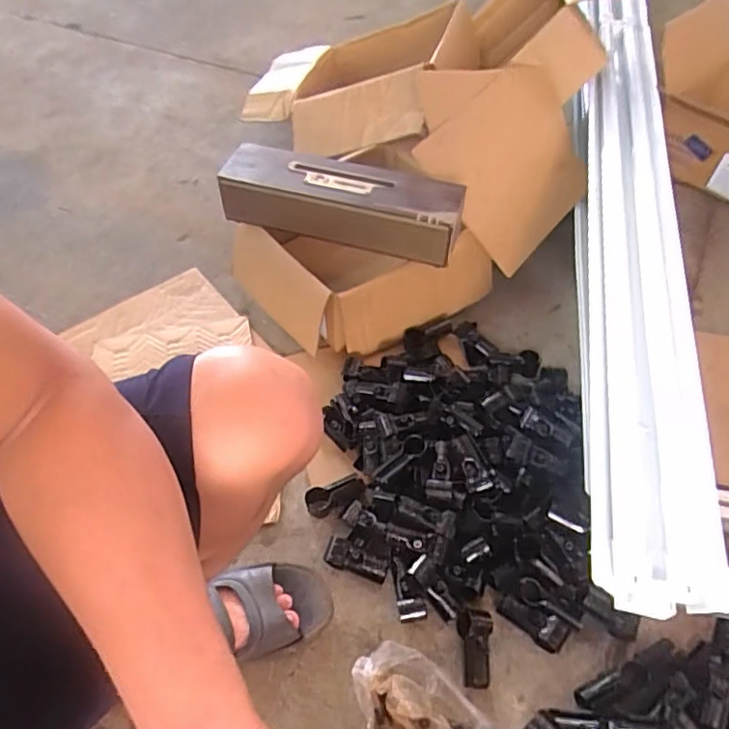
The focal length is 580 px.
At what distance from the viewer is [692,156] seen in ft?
4.137

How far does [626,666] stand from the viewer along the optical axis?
68.1cm

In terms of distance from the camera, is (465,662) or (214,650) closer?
(214,650)

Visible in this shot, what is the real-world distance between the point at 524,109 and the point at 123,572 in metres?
1.010

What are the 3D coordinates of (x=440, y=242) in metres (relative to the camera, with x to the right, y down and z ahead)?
(0.113, -0.182, 0.879)

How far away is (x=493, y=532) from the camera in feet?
2.464

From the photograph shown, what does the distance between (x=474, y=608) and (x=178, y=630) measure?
19.87 inches

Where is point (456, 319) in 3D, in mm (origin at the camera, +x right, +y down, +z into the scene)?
(156, -78, 1008)

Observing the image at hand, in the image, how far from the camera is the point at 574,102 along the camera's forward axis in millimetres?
1124

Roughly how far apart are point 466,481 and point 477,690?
0.241 meters

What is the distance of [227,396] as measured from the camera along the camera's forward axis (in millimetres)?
394

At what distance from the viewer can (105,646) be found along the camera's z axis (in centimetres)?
30.3

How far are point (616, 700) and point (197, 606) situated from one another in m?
0.555

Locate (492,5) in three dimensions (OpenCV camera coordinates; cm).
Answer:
(28.7, -80.7, 132.9)

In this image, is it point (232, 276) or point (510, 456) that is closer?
point (510, 456)

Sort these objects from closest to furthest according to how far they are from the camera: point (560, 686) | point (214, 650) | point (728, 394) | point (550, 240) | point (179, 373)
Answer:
point (214, 650) → point (179, 373) → point (560, 686) → point (728, 394) → point (550, 240)

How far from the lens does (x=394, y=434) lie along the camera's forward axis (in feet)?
2.661

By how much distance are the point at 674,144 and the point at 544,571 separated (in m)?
1.020

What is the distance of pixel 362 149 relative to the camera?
1.158m

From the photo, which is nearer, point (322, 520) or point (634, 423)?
point (634, 423)

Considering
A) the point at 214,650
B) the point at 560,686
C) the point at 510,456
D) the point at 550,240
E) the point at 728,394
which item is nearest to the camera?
the point at 214,650

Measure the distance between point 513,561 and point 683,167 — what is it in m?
0.995

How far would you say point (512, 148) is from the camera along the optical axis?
1028 mm
